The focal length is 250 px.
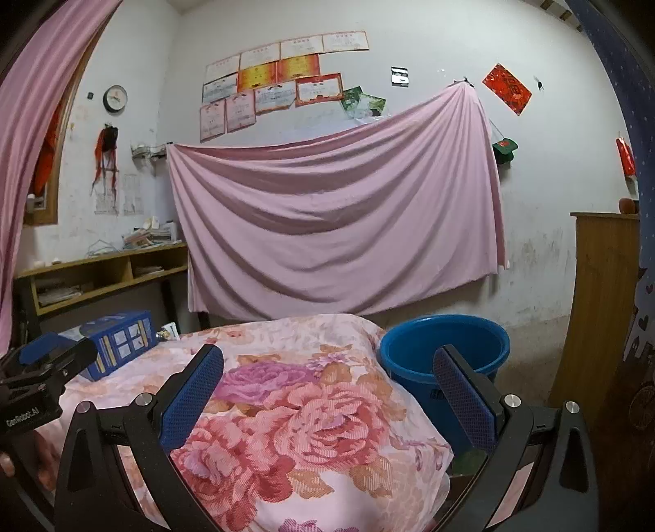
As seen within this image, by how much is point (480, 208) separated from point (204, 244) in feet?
4.889

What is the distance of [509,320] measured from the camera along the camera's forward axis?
48.88 inches

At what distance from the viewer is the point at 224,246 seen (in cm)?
127.7

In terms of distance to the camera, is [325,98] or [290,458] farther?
[325,98]

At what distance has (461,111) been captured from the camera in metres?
1.046

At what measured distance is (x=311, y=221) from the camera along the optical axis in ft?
4.097

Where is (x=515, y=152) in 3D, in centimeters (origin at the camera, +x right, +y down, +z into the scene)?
(115.8, -73.1, 107.3)

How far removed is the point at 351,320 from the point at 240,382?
0.293 metres

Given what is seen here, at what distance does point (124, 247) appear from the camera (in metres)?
1.116

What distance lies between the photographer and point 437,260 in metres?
1.181

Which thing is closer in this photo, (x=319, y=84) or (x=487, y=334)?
(x=487, y=334)

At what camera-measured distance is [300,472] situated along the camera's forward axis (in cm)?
14.2

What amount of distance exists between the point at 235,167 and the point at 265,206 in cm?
29.3

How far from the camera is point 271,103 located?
1221mm

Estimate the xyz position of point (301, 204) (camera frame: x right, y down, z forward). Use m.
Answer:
(-0.119, -0.349, 1.248)

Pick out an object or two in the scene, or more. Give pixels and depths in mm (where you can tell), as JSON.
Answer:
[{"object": "wooden cabinet", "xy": [602, 311]}, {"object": "blue bucket", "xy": [410, 348], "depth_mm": 544}]

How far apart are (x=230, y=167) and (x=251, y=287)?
673 millimetres

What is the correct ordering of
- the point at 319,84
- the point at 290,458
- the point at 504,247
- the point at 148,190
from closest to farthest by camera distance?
the point at 290,458 → the point at 504,247 → the point at 319,84 → the point at 148,190
